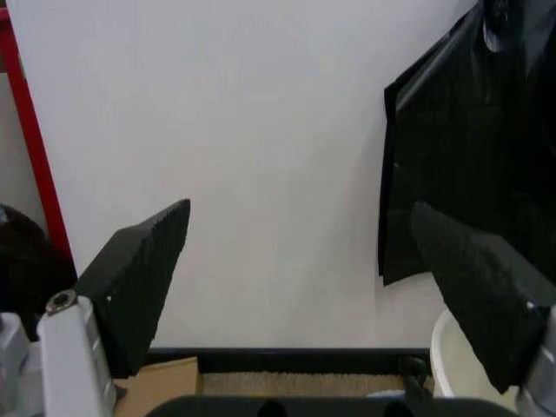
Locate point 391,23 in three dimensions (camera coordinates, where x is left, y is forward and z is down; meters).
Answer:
(-0.161, 0.394, -0.198)

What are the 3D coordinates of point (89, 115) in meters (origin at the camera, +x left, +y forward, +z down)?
(0.297, 0.442, -0.113)

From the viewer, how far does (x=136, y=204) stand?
1.578 feet

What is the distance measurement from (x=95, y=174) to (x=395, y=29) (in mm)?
501

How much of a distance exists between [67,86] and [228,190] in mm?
274

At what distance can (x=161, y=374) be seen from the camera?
54.4 cm

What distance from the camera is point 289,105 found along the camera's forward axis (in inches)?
16.92

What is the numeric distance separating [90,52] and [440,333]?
56.6 centimetres

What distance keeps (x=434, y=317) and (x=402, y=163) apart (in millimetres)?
253

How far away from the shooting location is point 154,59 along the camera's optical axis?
1.369ft

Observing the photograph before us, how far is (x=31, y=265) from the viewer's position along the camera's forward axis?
58.7 centimetres

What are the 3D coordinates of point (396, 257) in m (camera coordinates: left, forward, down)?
(-0.205, 0.483, 0.061)

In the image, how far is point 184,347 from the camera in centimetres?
56.3

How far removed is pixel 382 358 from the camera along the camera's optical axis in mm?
559

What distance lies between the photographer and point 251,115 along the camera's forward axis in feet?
1.429

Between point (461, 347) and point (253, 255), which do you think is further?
point (253, 255)

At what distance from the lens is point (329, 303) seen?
0.527 m

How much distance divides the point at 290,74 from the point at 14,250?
0.614 m

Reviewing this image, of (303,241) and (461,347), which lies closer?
(461,347)

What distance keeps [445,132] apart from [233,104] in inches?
12.61
